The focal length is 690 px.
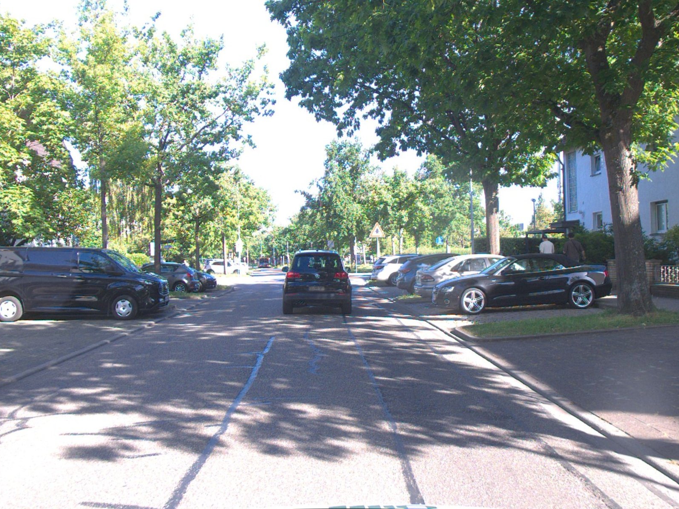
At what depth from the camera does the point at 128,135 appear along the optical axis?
21144 mm

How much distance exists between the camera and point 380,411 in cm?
683

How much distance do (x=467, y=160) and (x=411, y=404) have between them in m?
16.5

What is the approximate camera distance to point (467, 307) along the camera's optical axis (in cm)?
1703

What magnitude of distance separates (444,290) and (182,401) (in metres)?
10.9

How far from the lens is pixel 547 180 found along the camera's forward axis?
23487 millimetres

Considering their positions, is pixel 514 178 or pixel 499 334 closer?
pixel 499 334

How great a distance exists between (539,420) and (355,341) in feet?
20.8

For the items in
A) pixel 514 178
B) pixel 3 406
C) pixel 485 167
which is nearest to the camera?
pixel 3 406

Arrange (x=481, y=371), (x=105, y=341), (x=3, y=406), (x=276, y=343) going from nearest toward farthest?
(x=3, y=406) → (x=481, y=371) → (x=276, y=343) → (x=105, y=341)

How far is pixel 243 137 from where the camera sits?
30.7 m

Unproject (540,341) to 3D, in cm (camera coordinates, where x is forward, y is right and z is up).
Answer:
(1153, 340, -140)

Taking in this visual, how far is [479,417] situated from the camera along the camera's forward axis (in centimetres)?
668

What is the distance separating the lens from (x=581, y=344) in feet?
35.8

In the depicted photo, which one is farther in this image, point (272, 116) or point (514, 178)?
point (272, 116)

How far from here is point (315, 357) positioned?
34.2 ft

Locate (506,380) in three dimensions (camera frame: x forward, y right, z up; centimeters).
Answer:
(849, 208, -149)

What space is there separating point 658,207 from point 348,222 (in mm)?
35472

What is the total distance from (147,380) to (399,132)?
19.2 metres

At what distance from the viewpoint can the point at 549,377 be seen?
845cm

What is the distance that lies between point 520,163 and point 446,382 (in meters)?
14.4

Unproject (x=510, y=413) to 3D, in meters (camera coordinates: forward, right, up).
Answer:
(6.74, 1.68, -1.49)

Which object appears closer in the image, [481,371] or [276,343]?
[481,371]
